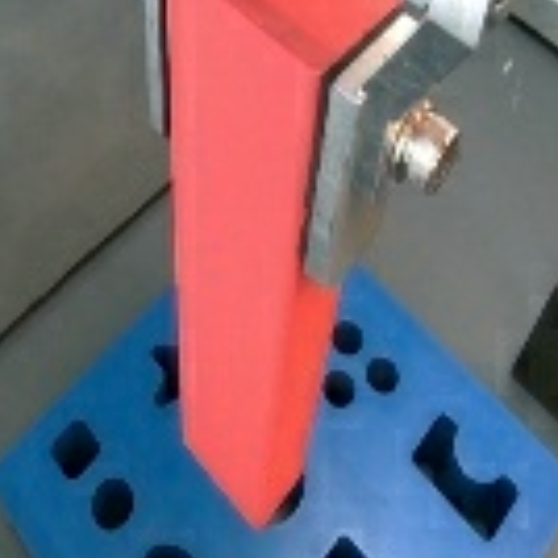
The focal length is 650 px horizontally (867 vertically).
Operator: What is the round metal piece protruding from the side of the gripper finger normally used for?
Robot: Fastening parts together
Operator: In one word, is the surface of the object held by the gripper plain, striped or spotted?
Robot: Plain
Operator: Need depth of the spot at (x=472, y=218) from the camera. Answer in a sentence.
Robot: It's roughly 501 mm from the lens.
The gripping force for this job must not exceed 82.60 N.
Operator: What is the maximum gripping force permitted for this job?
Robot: The maximum permitted gripping force is 82.60 N.
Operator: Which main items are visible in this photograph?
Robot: Red block, blue board with holes, metal gripper parts
